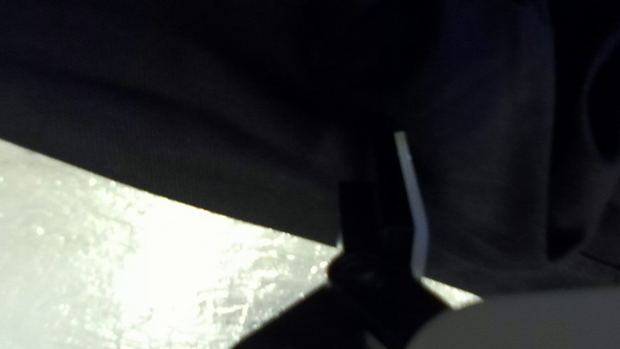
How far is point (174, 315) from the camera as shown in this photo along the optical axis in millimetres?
189

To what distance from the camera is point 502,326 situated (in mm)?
74

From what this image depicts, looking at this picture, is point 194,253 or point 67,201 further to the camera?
point 194,253

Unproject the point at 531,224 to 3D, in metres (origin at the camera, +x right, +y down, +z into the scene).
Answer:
(0.054, 0.012, 0.152)

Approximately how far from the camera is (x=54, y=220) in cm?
15.7

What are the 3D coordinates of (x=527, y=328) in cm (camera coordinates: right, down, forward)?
(2.5, 1.8, 7.3)

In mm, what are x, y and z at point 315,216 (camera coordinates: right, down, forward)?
(2, 11, 165)

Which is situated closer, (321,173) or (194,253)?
(321,173)

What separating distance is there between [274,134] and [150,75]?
0.031 meters

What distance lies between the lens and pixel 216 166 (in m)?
0.149

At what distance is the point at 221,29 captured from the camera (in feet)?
0.458

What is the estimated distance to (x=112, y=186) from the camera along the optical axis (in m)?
0.159

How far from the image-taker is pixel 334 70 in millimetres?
144

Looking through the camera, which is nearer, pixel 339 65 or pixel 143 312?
pixel 339 65

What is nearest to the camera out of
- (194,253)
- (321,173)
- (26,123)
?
(26,123)

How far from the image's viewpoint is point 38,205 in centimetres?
15.3

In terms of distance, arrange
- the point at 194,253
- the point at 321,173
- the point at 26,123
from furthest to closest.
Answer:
the point at 194,253 > the point at 321,173 > the point at 26,123

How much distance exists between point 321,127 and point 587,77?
0.215 feet

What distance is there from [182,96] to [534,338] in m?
0.095

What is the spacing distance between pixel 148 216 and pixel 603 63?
4.89 inches

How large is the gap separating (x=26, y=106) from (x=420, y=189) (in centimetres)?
8.8

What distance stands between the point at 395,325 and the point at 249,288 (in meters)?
0.108

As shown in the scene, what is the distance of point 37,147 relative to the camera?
0.453ft
